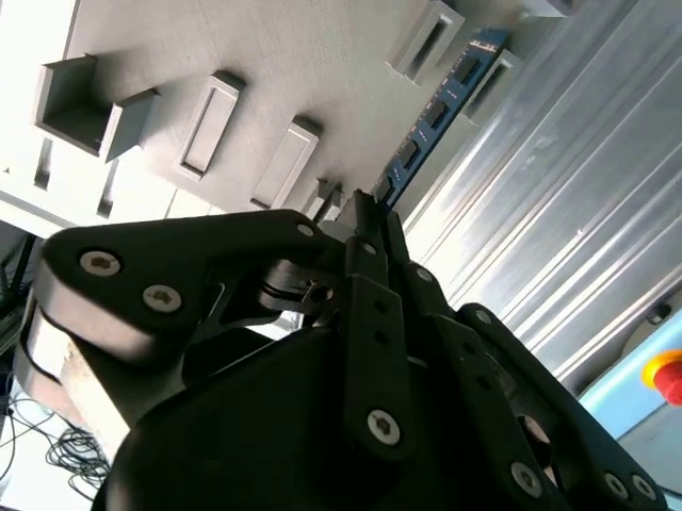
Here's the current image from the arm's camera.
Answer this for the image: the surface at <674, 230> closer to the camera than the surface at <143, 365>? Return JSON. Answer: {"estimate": false}
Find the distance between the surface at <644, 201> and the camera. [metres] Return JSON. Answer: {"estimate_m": 0.262}
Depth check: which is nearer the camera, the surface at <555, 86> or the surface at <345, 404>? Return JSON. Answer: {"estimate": "surface at <345, 404>"}
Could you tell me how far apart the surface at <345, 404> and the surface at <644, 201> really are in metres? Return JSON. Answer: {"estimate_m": 0.278}
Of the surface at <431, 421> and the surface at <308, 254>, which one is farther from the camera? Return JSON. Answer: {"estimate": "surface at <308, 254>"}
